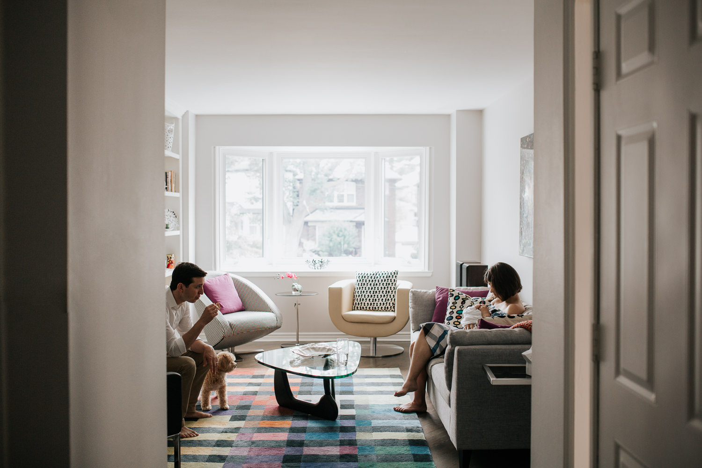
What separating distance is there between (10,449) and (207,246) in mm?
4571

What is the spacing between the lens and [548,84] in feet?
4.98

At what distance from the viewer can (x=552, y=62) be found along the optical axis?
1491 mm

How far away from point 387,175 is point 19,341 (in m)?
5.02

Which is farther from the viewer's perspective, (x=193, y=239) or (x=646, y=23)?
(x=193, y=239)

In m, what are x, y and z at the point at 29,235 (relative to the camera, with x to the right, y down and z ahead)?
(-0.71, 0.00, 1.04)

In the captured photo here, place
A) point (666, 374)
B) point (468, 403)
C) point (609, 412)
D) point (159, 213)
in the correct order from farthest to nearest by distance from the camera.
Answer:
point (468, 403)
point (159, 213)
point (609, 412)
point (666, 374)

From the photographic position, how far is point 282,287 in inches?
219

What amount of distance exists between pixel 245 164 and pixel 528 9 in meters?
3.92

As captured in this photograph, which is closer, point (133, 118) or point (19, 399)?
point (19, 399)

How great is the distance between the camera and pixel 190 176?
5.33m

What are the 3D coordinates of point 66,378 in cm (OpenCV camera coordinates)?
(-64, 32, 106)

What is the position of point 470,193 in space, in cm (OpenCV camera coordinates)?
(133, -45, 525)

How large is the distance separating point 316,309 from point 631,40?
471 centimetres

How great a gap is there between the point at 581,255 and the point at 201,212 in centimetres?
480

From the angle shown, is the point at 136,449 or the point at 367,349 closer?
the point at 136,449

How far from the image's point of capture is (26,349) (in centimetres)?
104

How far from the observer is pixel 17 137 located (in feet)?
3.40

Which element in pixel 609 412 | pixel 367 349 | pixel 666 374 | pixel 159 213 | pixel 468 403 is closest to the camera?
pixel 666 374

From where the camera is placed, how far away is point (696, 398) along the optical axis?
0.94m

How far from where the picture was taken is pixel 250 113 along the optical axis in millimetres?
5359

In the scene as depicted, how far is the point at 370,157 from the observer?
19.2 feet

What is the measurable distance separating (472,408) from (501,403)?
150mm
